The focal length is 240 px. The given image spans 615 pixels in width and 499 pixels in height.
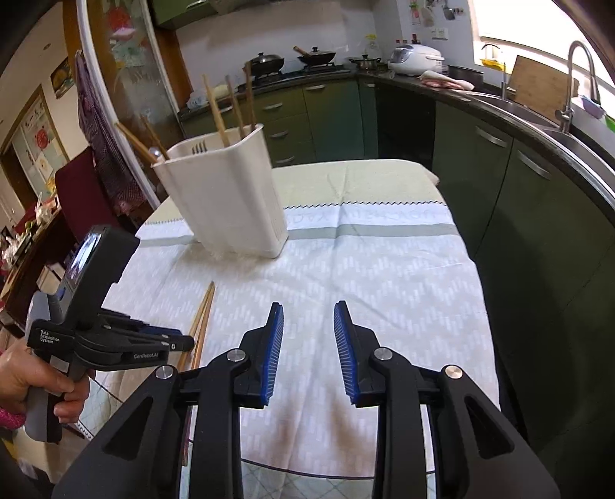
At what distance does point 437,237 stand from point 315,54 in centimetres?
173.5

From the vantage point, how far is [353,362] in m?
0.078

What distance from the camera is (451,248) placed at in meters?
0.259

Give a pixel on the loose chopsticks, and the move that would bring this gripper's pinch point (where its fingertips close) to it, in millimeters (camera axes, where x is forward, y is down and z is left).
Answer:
(202, 319), offset (129, 42, 125)

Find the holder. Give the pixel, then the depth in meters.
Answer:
(227, 200), 0.239 meters

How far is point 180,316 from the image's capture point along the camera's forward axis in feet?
0.872

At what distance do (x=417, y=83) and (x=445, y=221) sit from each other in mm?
939

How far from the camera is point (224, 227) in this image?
11.01 inches

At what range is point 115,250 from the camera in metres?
0.128

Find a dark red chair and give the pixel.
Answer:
(81, 196)

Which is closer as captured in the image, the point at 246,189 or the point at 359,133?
the point at 246,189

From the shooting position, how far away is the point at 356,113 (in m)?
1.488

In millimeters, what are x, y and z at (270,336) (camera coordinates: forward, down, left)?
(90, 33, 14)

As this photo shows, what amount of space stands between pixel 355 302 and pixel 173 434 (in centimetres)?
21.5

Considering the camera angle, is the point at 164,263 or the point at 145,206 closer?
the point at 164,263

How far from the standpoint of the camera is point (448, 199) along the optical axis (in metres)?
0.855

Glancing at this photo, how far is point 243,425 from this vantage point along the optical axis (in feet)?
0.557

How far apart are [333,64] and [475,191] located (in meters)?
1.507

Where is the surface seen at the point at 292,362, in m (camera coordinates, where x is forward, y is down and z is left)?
(0.207, 0.103, 0.013)

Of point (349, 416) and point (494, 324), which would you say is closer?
point (349, 416)
